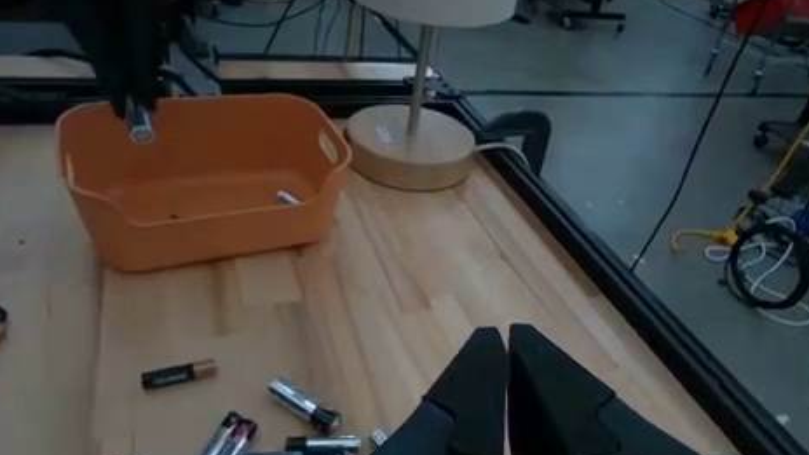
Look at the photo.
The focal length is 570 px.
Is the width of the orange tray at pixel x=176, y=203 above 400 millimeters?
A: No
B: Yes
A: No

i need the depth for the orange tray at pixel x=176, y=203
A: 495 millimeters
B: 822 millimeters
A: 495 millimeters

